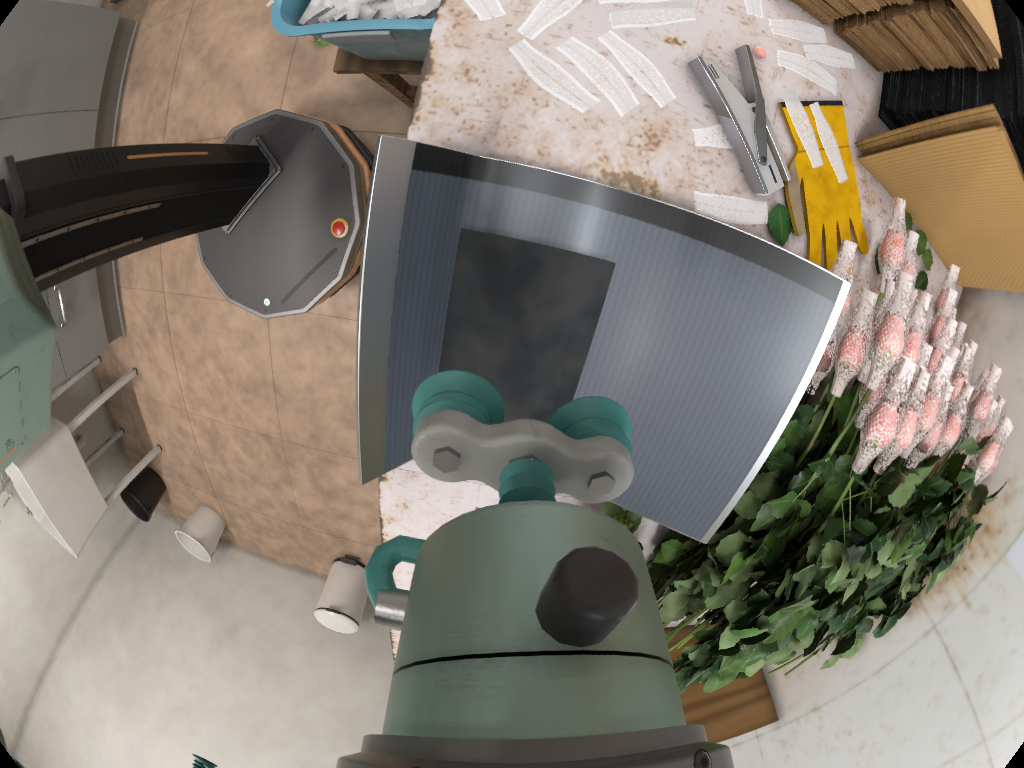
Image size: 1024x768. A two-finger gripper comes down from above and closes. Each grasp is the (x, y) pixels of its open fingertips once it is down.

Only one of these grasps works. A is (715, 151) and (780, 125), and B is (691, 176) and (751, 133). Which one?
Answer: A

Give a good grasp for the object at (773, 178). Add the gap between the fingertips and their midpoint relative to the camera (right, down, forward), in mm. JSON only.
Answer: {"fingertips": [[707, 134], [773, 106]], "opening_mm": 90, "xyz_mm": [208, -239, 235]}

